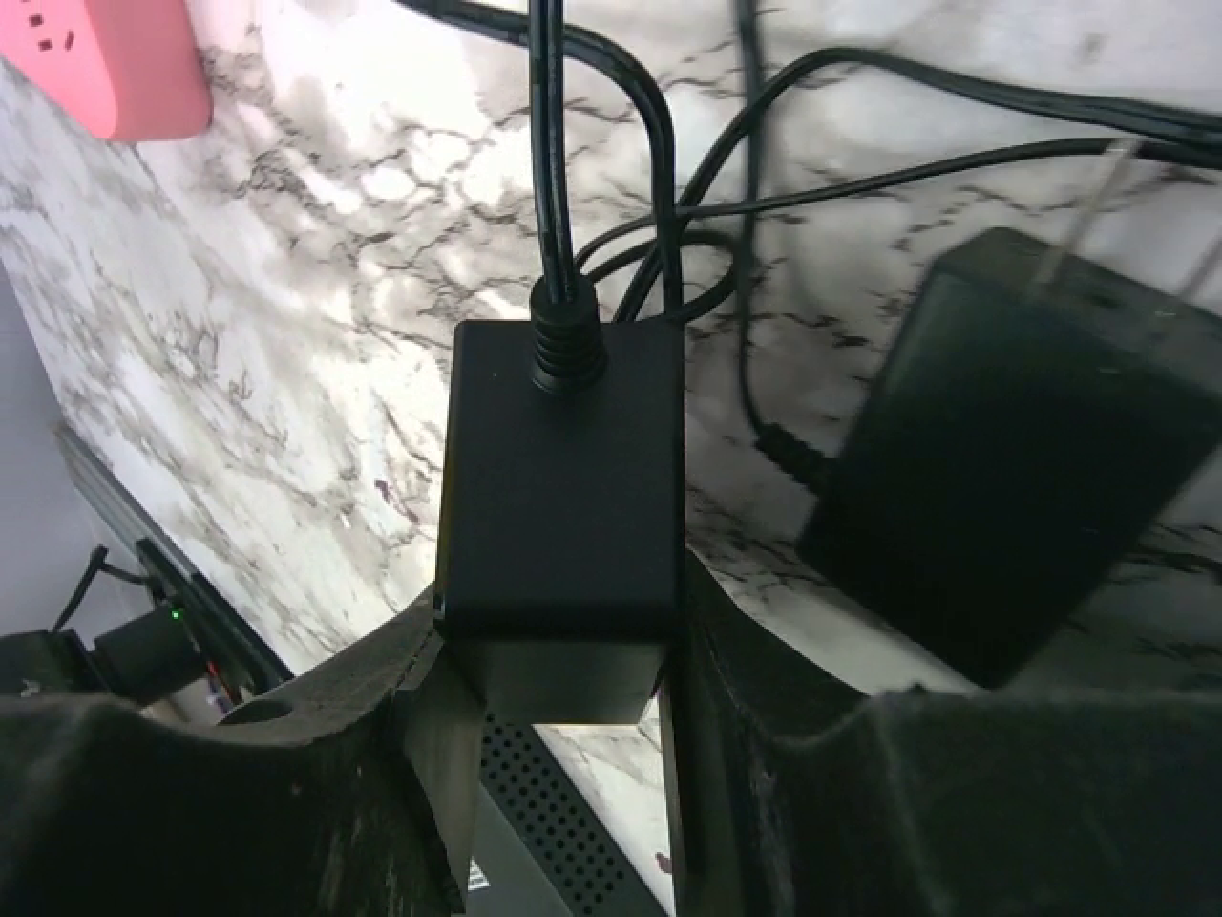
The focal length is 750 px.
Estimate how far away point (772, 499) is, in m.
0.145
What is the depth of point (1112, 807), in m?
0.031
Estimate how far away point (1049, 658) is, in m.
0.119
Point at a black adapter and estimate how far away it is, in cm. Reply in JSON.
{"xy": [1037, 415], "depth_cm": 8.1}
